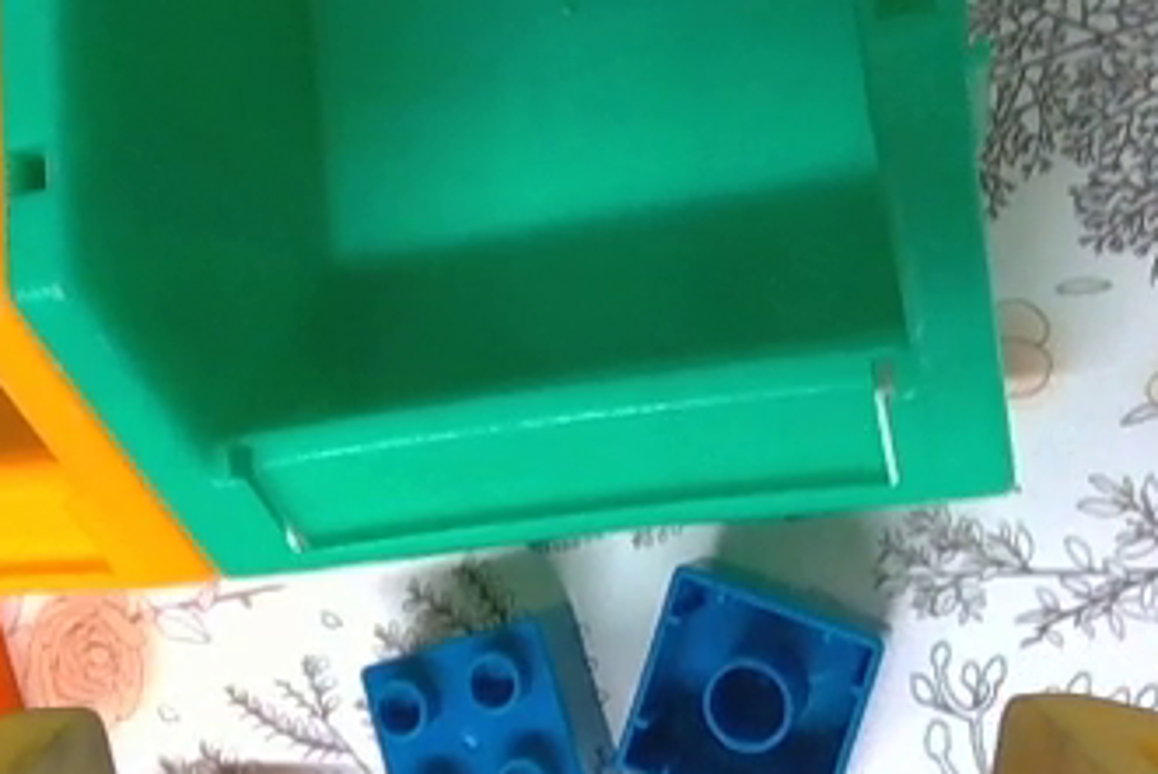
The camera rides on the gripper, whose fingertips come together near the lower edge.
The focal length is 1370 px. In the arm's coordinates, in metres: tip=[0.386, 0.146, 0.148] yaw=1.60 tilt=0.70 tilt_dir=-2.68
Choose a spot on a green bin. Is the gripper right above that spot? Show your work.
Green bin: at (460, 211)
Spot straight below the gripper: (812, 623)
Offset right in the picture ≈ -0.060 m
Offset up in the picture ≈ 0.069 m
Picture right, in the arm's axes = (cos(yaw), sin(yaw)) = (cos(1.60), sin(1.60)) = (-0.029, 1.000)
Picture up, in the arm's axes = (-sin(yaw), cos(yaw)) = (-1.000, -0.029)
Move = offset right × picture right + offset up × picture up = -0.060 × (-0.029, 1.000) + 0.069 × (-1.000, -0.029) = (-0.067, -0.062) m
Goal = tip + move = (0.386, 0.146) + (-0.067, -0.062) = (0.319, 0.084) m
Length of the move = √((-0.067)² + (-0.062)²) = 0.091 m
Lined up (within 0.02 m)? 0.091 ≥ 0.02, so no
